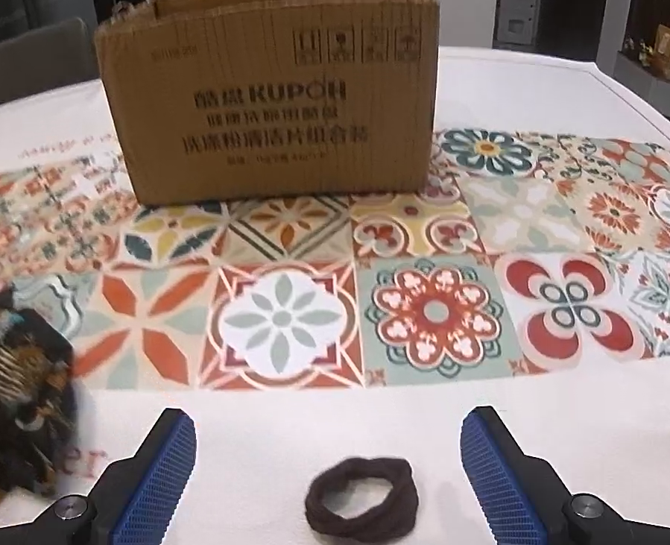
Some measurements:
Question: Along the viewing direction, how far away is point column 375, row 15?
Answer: 25.2 centimeters

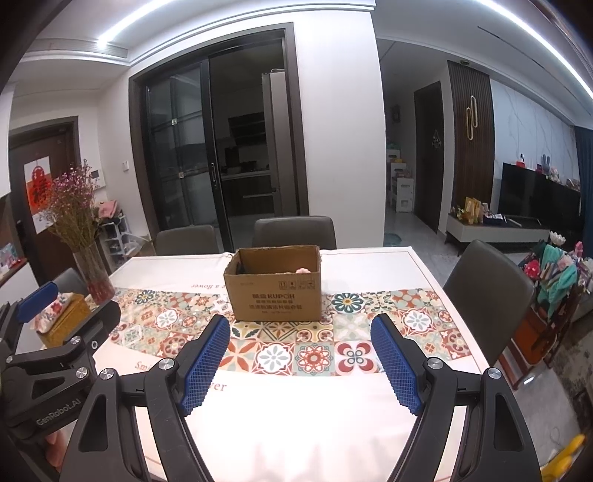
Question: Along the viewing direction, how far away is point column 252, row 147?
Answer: 359.9 centimeters

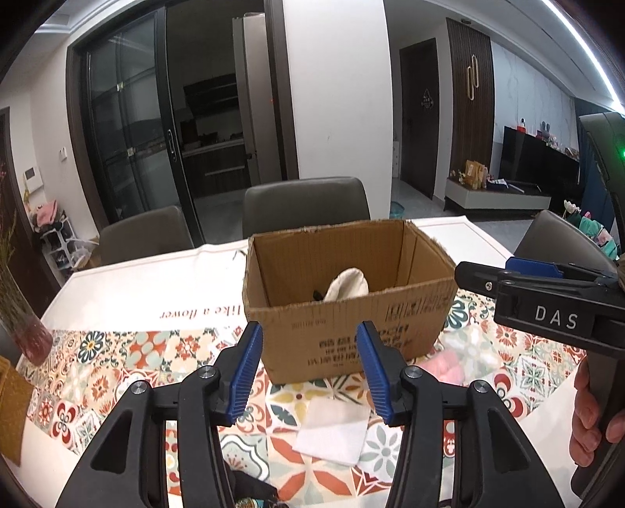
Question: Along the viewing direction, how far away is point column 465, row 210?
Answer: 206.7 centimeters

